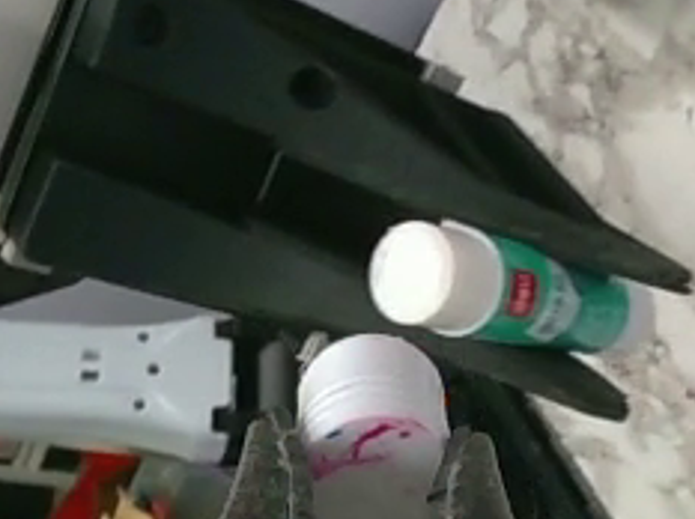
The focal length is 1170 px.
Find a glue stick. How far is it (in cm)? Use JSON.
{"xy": [448, 278], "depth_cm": 20.0}
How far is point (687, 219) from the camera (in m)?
0.553
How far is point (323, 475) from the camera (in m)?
0.123
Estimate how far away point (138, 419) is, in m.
0.552
